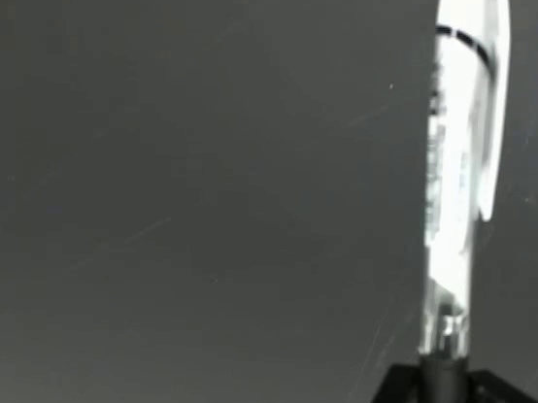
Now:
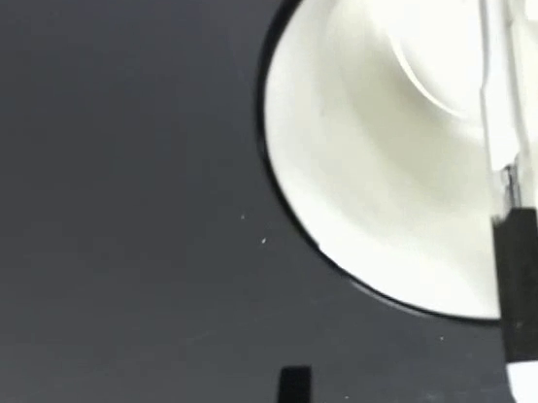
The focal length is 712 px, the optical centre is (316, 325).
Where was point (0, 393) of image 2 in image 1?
[22, 176]
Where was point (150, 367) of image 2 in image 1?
[172, 98]
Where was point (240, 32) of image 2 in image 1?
out of view
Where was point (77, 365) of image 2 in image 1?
[95, 115]
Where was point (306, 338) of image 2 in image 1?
[340, 11]
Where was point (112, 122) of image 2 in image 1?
out of view
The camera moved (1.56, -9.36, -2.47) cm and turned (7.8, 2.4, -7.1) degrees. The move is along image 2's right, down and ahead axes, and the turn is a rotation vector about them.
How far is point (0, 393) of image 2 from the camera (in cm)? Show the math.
Same point in image 1: (22, 176)
Lens distortion: small
Without the rotation = (22, 176) rotated by (-7.8, -2.4, 7.1) degrees = (8, 236)
Shift in y = 236 − 393 = -157 px
Pixels from centre = 236 − 325 = -89 px
Depth = (focal length × move down − pixels from centre × move ahead) ÷ shift = (712 × (-9.36) − (-89) × (-2.47)) ÷ (-157) = (-6664.32 − 219.83) ÷ (-157) = -6884.15 ÷ (-157) = 43.8 cm
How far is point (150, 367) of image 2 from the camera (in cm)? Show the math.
Same point in image 1: (172, 98)
Lens distortion: small
Without the rotation = (172, 98) rotated by (-7.8, -2.4, 7.1) degrees = (169, 182)
Shift in y = 182 − 367 = -185 px
Pixels from centre = 182 − 325 = -143 px
Depth = (focal length × move down − pixels from centre × move ahead) ÷ shift = (712 × (-9.36) − (-143) × (-2.47)) ÷ (-185) = (-6664.32 − 353.21) ÷ (-185) = -7017.53 ÷ (-185) = 37.9 cm
